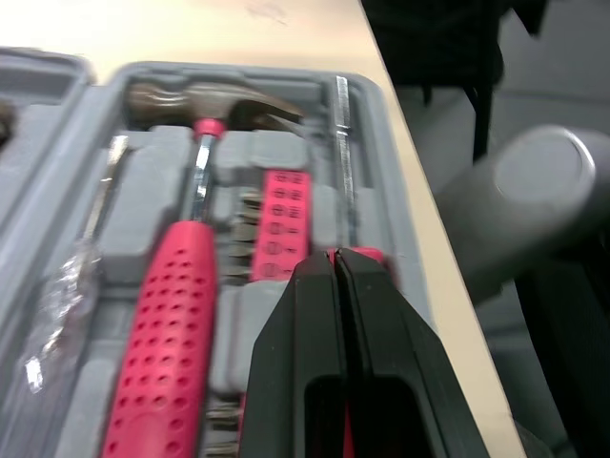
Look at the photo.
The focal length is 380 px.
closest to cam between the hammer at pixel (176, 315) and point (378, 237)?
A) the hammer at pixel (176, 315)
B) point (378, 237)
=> A)
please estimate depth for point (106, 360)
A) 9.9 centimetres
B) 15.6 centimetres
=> A)
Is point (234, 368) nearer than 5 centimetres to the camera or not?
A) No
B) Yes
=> A)
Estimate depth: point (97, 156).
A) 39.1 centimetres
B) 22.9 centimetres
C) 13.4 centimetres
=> C)
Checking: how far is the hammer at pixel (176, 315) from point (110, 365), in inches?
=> 0.8 inches.
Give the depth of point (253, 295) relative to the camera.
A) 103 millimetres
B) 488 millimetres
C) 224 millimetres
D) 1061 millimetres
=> A)
